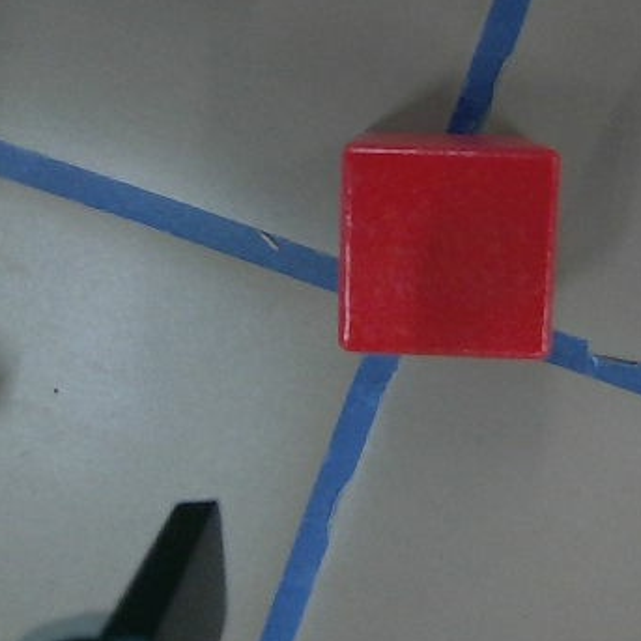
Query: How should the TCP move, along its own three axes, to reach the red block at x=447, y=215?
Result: Left 5 mm; up 50 mm; forward 43 mm.
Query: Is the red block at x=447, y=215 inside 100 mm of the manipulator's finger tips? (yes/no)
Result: Yes.
